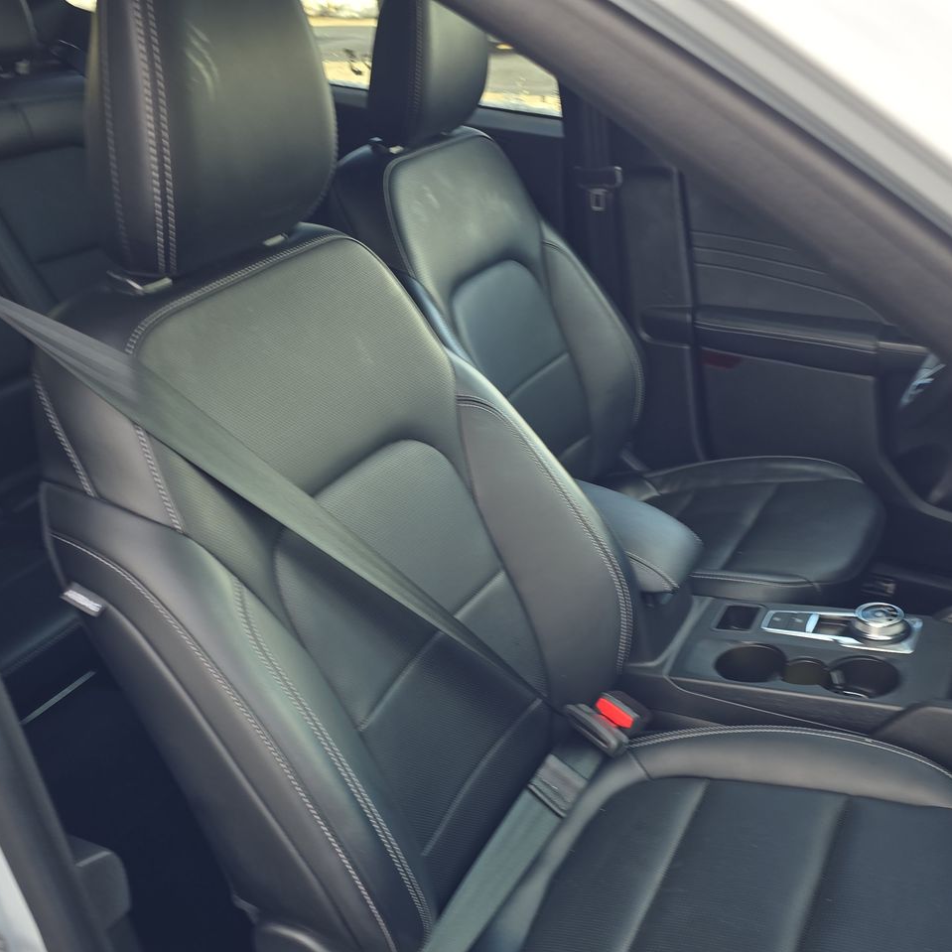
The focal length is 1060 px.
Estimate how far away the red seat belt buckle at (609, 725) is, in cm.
114.7
